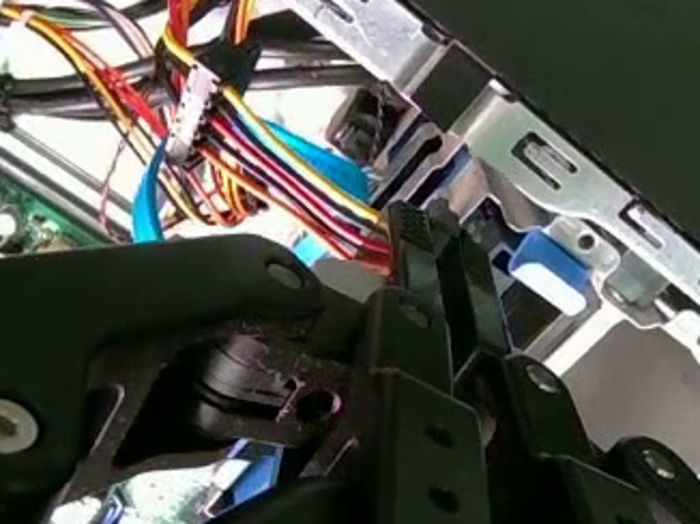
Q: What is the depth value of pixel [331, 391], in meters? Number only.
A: 0.116
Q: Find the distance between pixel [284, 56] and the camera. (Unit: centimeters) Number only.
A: 23.9
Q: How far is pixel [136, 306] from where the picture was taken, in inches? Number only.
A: 3.7
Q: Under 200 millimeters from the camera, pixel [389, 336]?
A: Yes
